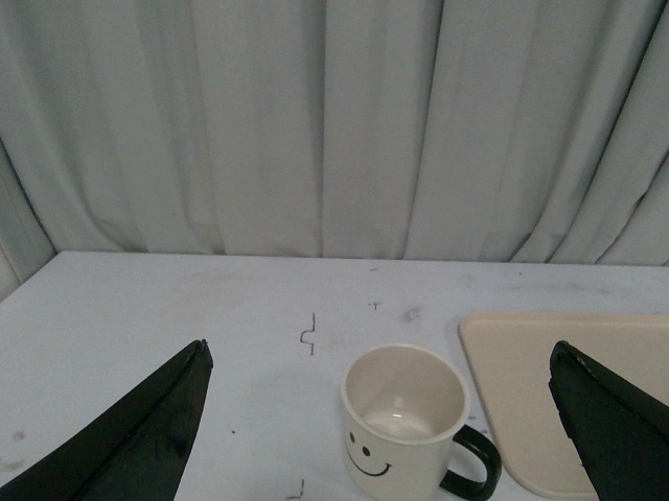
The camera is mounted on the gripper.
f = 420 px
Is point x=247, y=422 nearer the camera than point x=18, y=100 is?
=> yep
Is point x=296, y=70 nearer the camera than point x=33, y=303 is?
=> yep
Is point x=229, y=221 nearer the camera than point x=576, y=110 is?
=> nope
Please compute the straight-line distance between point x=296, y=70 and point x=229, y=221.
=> 224 millimeters
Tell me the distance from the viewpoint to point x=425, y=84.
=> 467 millimeters
